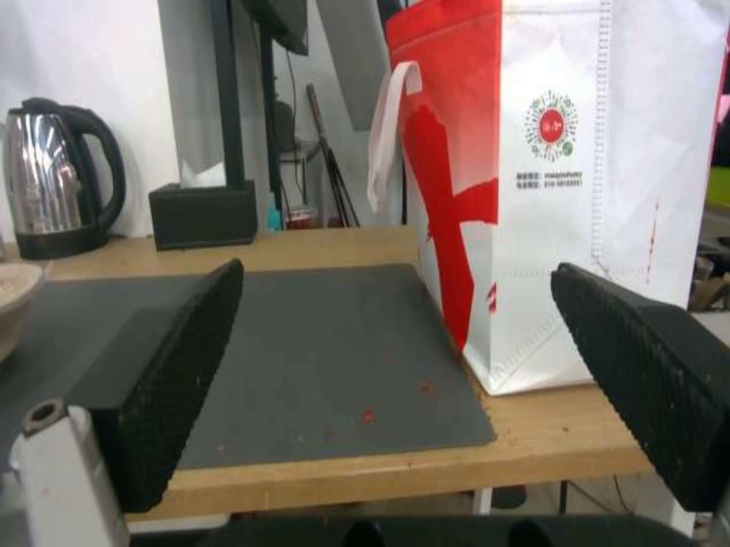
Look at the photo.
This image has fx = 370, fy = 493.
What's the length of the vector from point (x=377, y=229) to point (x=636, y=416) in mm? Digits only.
847
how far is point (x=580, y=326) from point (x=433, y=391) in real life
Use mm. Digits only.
272
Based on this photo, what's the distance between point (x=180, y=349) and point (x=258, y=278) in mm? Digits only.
577
